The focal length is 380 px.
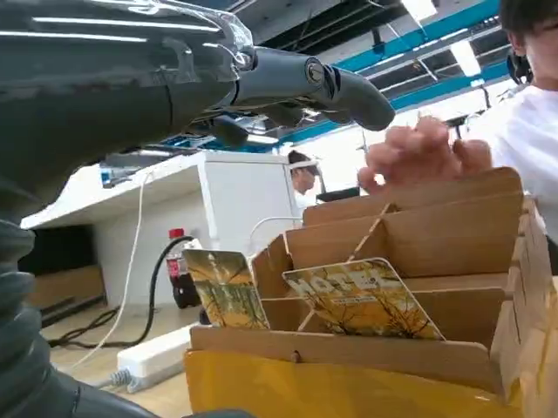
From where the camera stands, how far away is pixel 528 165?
637mm

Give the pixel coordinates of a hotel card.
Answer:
(363,300)

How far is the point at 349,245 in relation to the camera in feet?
1.060

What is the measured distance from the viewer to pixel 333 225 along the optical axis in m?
0.330

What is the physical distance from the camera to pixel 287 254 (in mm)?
351

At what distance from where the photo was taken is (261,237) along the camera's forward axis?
59.9 cm

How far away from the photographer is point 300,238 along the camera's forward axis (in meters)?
0.346
